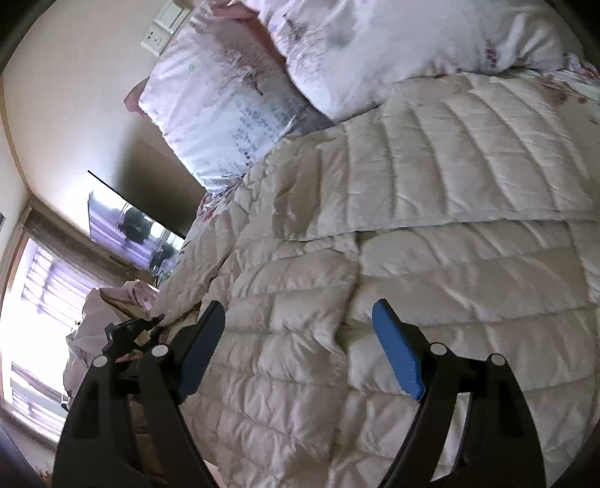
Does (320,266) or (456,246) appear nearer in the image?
(456,246)

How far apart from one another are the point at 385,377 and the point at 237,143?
48.0 cm

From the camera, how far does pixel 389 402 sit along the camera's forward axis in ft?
0.363

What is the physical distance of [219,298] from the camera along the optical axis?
0.302 metres

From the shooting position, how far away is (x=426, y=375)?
0.060 m

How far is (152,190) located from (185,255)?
45.5 cm

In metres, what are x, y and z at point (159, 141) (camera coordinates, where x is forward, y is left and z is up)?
(0.658, 0.509, 0.376)

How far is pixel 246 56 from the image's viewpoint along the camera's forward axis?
303mm

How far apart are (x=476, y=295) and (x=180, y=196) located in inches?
39.12

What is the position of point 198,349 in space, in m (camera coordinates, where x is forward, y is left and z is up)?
(0.077, 0.040, -0.041)

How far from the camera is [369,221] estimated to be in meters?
0.192

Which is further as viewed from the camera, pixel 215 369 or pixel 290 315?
pixel 215 369

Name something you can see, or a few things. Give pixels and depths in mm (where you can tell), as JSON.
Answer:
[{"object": "coat", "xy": [449, 169], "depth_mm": 154}, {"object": "dark screen", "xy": [123, 225], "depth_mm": 2436}, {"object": "bright window", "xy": [37, 300]}]

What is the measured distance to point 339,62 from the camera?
0.256 meters

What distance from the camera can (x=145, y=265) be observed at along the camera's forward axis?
2.544 m

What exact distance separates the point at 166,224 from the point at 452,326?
3.394ft

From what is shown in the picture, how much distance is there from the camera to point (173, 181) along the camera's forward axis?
0.805 metres

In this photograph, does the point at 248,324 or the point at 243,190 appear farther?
the point at 243,190
